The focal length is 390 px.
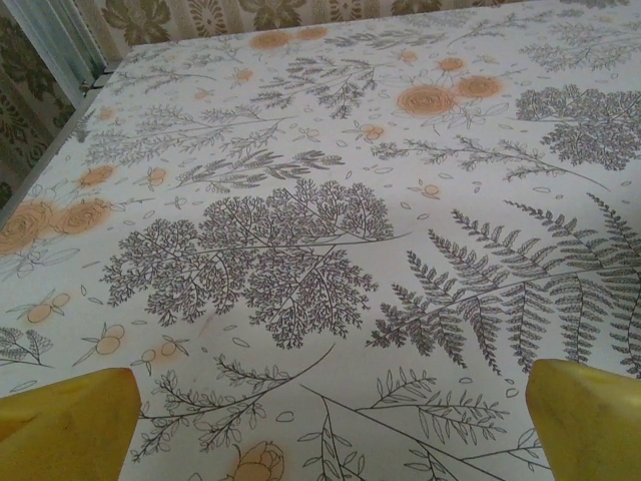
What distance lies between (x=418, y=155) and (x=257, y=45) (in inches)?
8.74

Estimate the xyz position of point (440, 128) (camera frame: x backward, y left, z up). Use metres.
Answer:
(-0.257, -0.077, 0.074)

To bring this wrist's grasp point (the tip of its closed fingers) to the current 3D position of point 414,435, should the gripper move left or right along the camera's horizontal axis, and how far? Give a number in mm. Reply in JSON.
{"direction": "right", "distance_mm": 31}

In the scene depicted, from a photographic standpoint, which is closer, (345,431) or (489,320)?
(345,431)

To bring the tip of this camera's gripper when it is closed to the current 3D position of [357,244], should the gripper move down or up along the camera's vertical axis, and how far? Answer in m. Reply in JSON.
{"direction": "up", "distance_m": 0.033}

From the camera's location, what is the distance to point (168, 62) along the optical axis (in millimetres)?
368

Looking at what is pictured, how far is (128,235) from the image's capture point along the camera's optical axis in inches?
8.88

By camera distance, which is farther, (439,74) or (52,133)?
(52,133)

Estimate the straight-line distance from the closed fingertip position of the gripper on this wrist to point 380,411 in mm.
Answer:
66

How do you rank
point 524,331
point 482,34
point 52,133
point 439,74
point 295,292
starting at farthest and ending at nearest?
point 52,133 → point 482,34 → point 439,74 → point 295,292 → point 524,331

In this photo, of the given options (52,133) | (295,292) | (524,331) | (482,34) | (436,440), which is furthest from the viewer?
(52,133)

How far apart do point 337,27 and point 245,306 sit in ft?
1.01

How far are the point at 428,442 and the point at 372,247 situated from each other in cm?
9.3

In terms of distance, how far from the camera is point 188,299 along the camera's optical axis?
0.19 metres

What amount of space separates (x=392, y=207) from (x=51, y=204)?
218 millimetres

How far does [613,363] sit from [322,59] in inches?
11.82

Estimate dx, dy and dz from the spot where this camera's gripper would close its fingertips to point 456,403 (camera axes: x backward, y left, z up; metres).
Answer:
(-0.054, -0.049, -0.028)

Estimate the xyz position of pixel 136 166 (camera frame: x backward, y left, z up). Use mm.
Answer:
(-268, 129, 51)

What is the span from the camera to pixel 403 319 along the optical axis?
0.567 feet

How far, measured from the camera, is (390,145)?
25.2 centimetres

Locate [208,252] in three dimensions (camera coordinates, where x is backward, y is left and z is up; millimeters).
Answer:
(-211, 62, -6)

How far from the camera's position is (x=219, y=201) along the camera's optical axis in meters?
0.23

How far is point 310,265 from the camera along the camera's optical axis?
198 mm

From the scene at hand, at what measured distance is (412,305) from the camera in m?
0.18

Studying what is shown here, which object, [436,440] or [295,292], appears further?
[295,292]

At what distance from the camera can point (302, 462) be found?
0.14 metres

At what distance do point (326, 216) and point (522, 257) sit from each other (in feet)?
0.33
